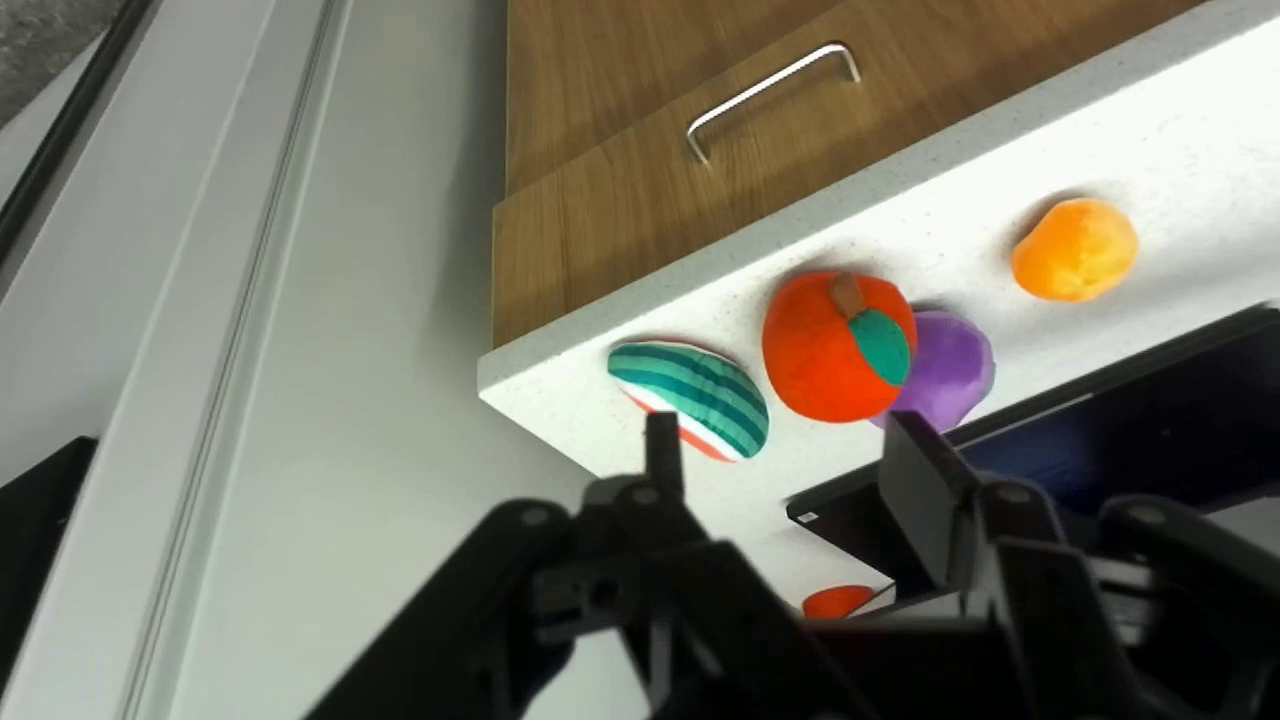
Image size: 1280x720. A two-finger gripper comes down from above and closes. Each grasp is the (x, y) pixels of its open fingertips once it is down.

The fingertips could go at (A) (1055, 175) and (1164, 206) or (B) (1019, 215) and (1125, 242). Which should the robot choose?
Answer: B

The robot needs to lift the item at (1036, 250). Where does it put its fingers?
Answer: [[992, 278], [1143, 199]]

